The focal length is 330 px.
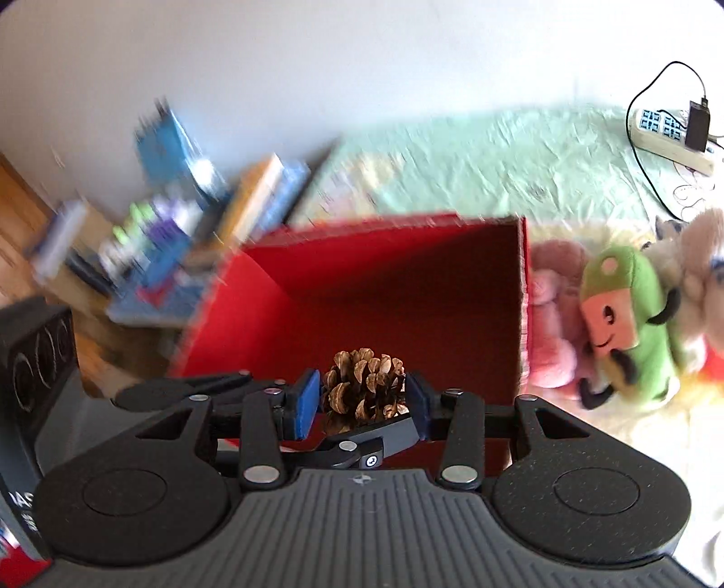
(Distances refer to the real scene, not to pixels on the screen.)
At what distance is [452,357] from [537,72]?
1.521ft

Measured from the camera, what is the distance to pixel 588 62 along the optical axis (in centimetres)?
33.9

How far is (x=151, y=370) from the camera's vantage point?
116.1cm

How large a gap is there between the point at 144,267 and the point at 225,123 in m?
0.468

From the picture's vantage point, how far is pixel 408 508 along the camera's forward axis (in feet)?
0.157

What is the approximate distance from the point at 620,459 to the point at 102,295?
1.151 meters

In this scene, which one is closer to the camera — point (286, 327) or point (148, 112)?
point (286, 327)

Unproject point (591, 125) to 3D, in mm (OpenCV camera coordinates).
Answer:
(389, -288, 426)

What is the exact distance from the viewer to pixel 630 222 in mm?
320

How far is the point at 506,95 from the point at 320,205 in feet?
1.257

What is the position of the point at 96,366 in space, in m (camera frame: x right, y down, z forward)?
(-1.880, 0.512, 1.783)

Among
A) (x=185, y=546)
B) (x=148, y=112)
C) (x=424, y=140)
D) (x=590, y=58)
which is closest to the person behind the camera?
(x=185, y=546)

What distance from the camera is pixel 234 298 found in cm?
34.3

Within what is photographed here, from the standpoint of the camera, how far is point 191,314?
57.1cm

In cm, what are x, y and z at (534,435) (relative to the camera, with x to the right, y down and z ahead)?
(3.9, 3.2, 6.5)

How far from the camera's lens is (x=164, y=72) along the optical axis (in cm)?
58.6

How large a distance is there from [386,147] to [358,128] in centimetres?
7.0

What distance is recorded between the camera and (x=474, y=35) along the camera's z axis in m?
0.389

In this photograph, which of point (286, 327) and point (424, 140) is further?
point (424, 140)

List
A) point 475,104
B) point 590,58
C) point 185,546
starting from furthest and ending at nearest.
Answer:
point 475,104
point 590,58
point 185,546

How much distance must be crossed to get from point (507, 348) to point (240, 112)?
2.377 feet

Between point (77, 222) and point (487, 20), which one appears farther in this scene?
point (77, 222)

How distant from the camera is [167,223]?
752mm
